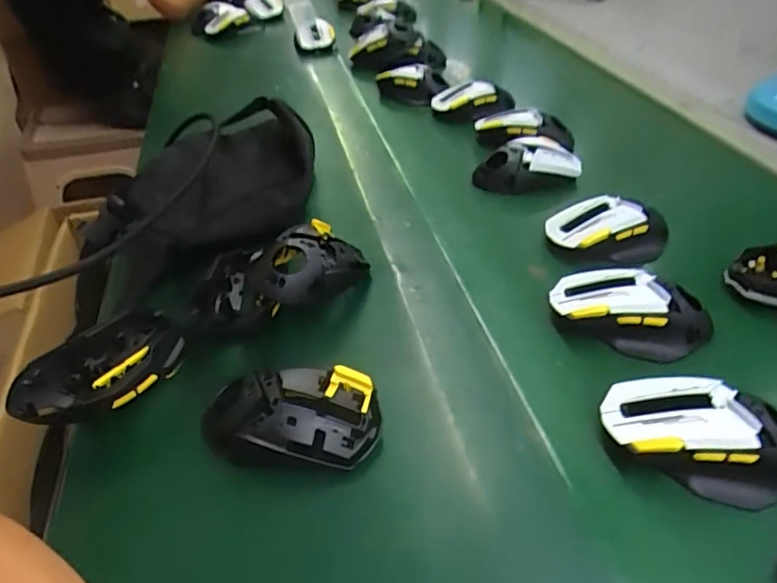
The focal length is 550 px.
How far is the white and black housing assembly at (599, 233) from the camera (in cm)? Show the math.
Endpoints: (544, 225), (668, 232)
Physical size ≈ 11.5 cm
Apparent size = √((668 - 544)² + (232 - 225)²) = 124 px
Distance = focal length × physical size / apparent size = 550 × 11.5 / 124 = 51.0 cm
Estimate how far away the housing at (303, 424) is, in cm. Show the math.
Endpoints: (204, 413), (381, 421)
Physical size ≈ 11.3 cm
Apparent size = √((381 - 204)² + (421 - 413)²) = 177 px
Distance = focal length × physical size / apparent size = 550 × 11.3 / 177 = 35.1 cm
